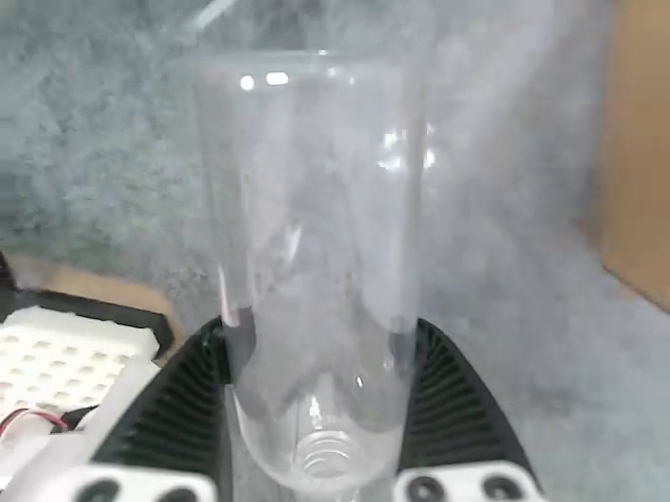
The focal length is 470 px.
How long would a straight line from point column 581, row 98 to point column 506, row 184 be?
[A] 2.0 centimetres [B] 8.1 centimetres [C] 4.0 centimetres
[C] 4.0 centimetres
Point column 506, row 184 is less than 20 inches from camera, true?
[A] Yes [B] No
[A] Yes
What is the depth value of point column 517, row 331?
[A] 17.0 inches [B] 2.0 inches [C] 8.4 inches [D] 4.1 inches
[C] 8.4 inches
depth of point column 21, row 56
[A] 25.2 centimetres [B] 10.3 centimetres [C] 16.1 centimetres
[C] 16.1 centimetres
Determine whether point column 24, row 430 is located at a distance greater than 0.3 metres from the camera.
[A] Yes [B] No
[B] No
